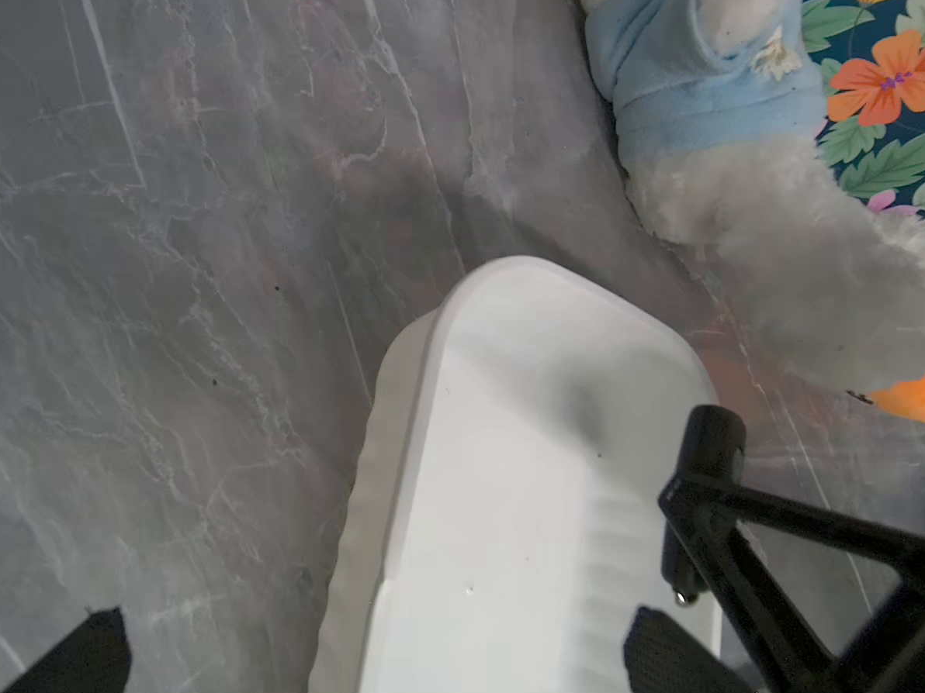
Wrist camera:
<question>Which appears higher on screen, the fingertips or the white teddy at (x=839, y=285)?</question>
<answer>the white teddy at (x=839, y=285)</answer>
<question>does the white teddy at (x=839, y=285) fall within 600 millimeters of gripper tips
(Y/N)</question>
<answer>Y</answer>
